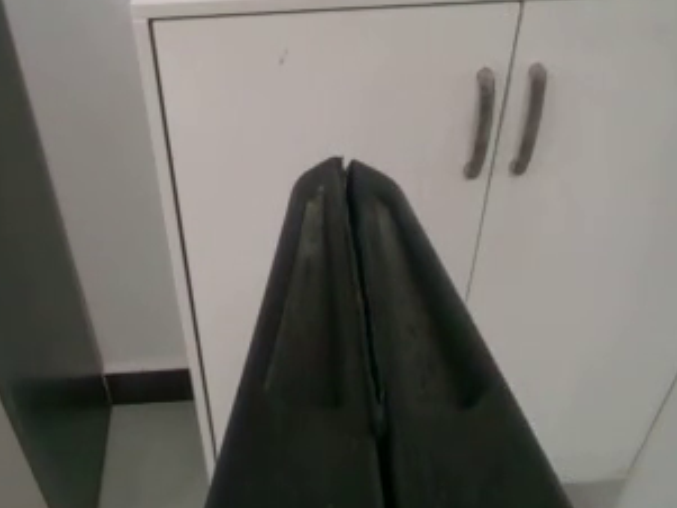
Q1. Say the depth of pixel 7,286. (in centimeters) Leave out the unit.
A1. 78.2

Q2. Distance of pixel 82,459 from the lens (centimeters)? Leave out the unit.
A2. 107.0

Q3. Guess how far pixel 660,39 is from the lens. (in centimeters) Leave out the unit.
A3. 58.5

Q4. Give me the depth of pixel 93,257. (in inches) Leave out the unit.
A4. 41.9

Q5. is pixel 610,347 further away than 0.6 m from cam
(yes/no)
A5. Yes.

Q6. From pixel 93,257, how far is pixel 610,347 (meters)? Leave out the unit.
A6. 0.691

